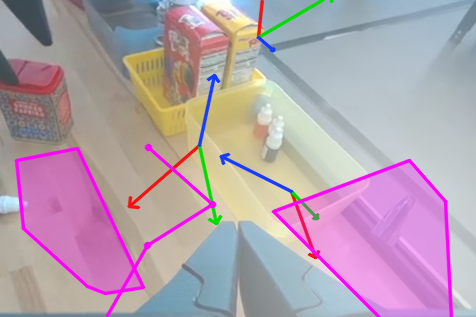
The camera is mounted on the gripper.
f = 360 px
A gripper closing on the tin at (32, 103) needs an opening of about 7 cm.
